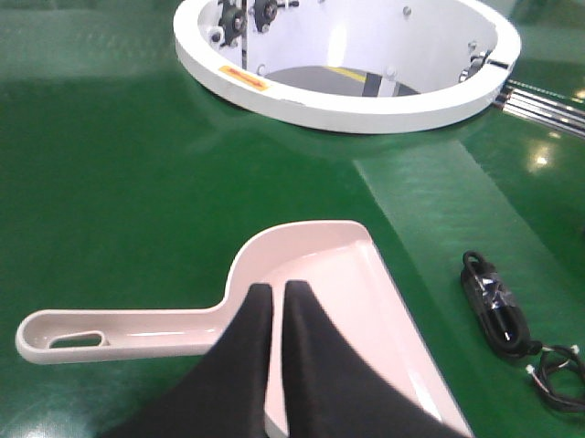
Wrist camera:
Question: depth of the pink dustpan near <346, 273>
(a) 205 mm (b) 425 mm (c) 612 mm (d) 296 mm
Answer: (b)

